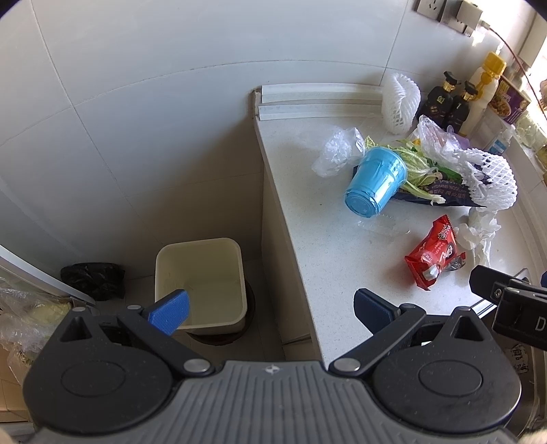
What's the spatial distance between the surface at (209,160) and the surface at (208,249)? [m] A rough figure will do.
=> Around 0.23 m.
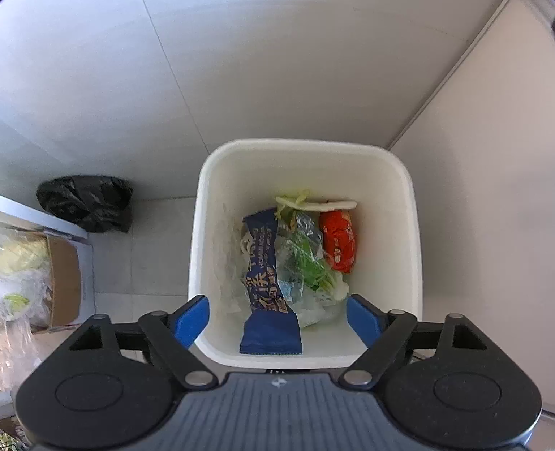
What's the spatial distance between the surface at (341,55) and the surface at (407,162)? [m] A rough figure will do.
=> Around 0.22 m.
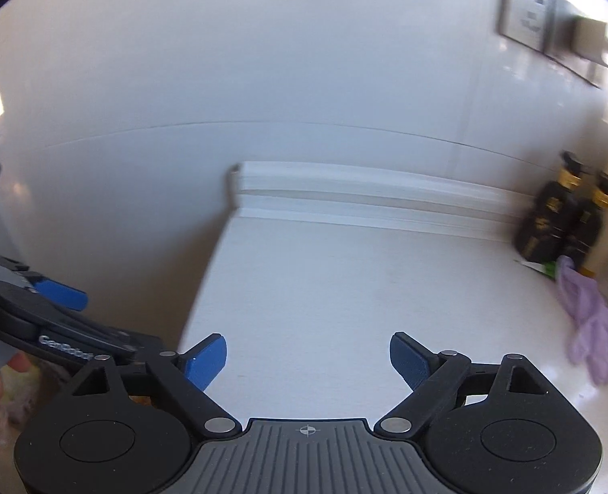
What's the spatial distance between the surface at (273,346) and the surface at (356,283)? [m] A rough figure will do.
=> Around 0.09 m.
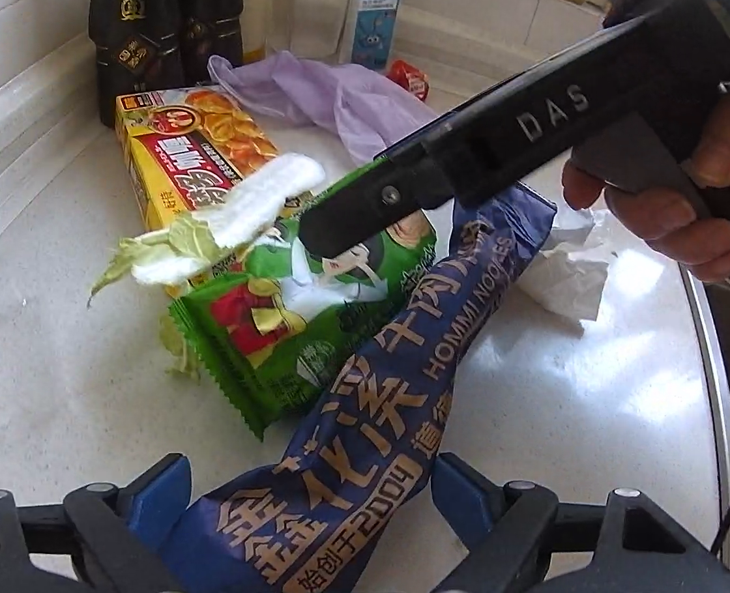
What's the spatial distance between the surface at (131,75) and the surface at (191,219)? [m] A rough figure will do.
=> Around 0.15 m.
